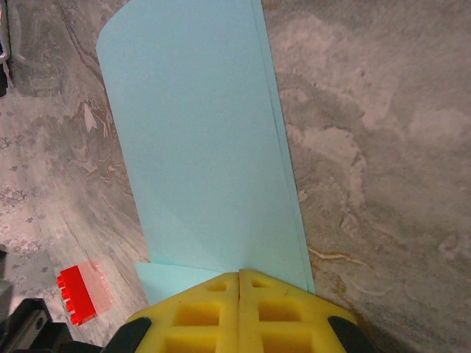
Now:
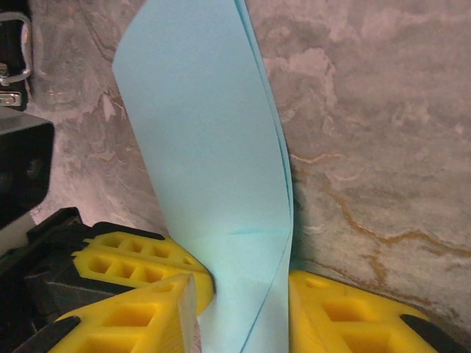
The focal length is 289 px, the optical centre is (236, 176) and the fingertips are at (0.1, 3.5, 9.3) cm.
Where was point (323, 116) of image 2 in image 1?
[344, 212]
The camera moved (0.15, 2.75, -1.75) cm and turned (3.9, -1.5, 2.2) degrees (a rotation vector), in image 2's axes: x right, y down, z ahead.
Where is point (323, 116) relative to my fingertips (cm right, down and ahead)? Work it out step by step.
In image 1: (344, 212)
Lens distortion: small
Without the rotation = (344, 212) rotated by (-3.9, 1.5, -2.2) degrees = (356, 228)
Disparity in y = 228 - 116 = 112 px
Pixels from centre = 228 - 176 = 52 px
Depth = (focal length * move down - pixels from centre * move ahead) / disparity = (289 * 2.75 - 52 * (-1.75)) / 112 = (794.75 - (-91)) / 112 = 885.75 / 112 = 7.9 cm
Right of the camera = (x - centre x) * depth / focal length = (323 - 236) * 7.9 / 289 = 2.4 cm
Down from the camera = (y - centre y) * depth / focal length = (116 - 176) * 7.9 / 289 = -1.6 cm
Offset = (right, down, depth) - fingertips = (2.4, -1.6, 7.9) - (0.1, 3.5, 9.3) = (2.3, -5.1, -1.4) cm
If I closed now, would that point be between the fingertips? no
